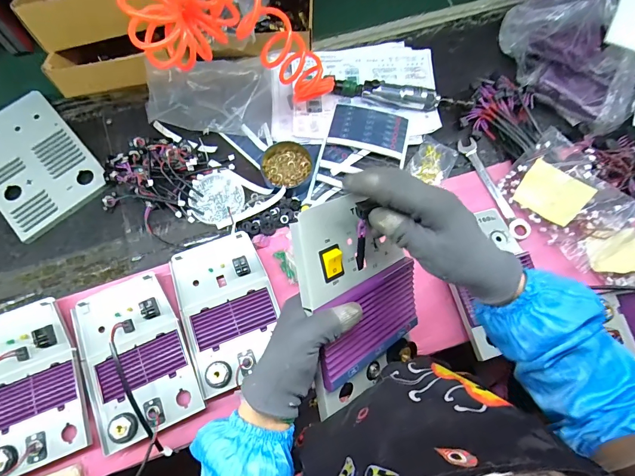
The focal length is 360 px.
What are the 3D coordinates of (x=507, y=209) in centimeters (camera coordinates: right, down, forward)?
(35.3, -5.4, 66.7)

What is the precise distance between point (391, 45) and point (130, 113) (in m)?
0.570

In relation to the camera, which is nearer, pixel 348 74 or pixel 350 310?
pixel 350 310

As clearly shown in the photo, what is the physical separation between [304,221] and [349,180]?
0.180ft

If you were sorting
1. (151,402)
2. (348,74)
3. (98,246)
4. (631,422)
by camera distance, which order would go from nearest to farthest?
(631,422), (151,402), (98,246), (348,74)

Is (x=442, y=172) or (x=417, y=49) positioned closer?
(x=442, y=172)

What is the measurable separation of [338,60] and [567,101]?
0.474 m

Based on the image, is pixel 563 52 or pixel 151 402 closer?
pixel 151 402

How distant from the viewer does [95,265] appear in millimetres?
632

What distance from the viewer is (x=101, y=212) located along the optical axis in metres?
0.657

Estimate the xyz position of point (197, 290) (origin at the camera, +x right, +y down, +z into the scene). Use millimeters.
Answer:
(-200, 88, 599)

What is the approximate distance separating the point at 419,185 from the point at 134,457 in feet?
1.880

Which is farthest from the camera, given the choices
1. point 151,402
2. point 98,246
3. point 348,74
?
point 348,74

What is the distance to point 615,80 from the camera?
0.681 meters

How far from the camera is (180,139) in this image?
69.0cm

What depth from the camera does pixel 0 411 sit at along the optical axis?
1.803 feet

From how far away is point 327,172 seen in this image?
68.2 centimetres

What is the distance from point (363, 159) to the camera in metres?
0.699

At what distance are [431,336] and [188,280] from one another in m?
0.414

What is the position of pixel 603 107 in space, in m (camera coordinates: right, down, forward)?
(0.542, -0.247, 0.681)

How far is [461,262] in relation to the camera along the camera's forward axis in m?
0.308

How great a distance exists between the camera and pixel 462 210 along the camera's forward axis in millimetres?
319

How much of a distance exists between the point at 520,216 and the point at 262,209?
0.472 m
